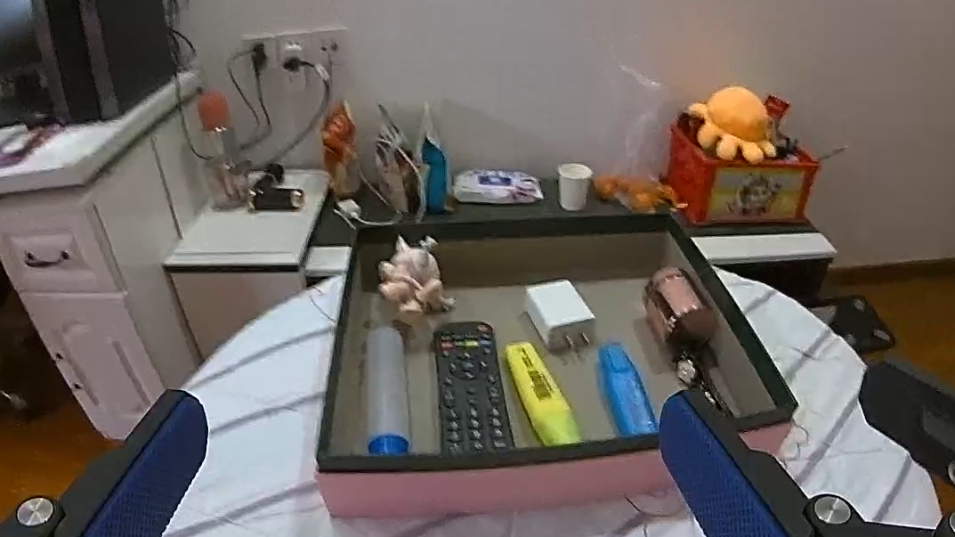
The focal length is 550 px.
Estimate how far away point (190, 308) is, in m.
1.082
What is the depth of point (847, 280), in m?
1.438
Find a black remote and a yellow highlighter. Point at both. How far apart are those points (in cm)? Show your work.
Black remote: at (468, 370), depth: about 36.1 cm
Yellow highlighter: at (542, 398), depth: about 33.3 cm
Offset in the image plane: about 4.7 cm
Depth offset = 36.1 - 33.3 = 2.8 cm
Distance = sqrt(offset in the image plane^2 + depth offset^2) = sqrt(4.7^2 + 2.8^2) = 5.5 cm
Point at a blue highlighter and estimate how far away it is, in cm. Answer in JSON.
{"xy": [621, 386], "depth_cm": 33.9}
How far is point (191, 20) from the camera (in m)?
1.146
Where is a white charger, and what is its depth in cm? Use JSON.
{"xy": [557, 310], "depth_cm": 39.9}
